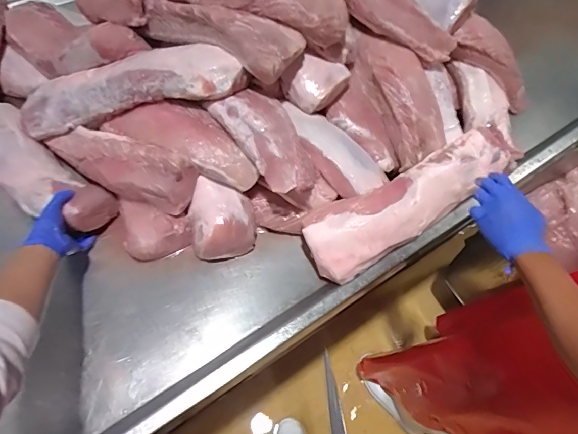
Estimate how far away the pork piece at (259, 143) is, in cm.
75.2
